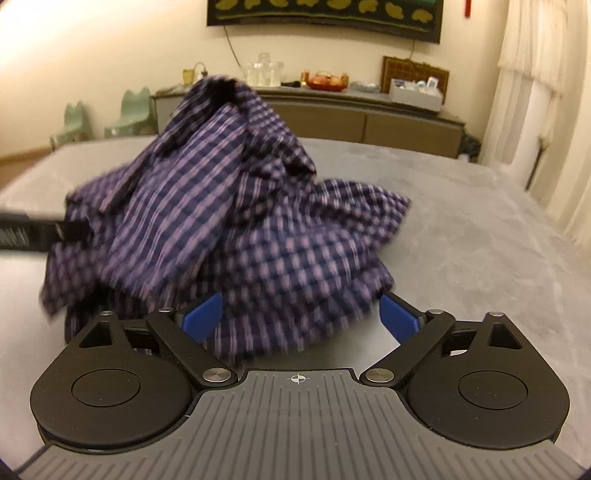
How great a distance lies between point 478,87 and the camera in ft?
4.647

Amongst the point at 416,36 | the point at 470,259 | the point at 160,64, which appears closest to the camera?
the point at 470,259

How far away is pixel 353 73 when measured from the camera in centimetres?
151.9

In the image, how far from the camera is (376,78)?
1522mm

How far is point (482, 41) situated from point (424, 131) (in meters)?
0.904

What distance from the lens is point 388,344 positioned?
19.8 centimetres

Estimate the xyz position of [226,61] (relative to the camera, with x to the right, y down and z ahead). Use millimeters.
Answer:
(-502, -1184, 1513)

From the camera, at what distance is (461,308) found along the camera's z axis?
225 millimetres

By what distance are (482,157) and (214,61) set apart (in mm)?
1931

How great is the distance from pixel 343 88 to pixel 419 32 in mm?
640

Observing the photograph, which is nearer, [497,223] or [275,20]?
[497,223]

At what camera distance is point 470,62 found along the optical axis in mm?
1315

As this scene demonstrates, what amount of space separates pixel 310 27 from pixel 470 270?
1.734 meters

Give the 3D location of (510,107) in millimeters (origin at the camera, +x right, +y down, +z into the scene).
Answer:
(1253, -795, 1167)

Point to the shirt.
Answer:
(229, 221)

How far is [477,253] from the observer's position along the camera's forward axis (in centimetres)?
28.6

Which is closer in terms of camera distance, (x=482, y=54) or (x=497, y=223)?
(x=497, y=223)

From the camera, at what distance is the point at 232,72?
1.560 meters
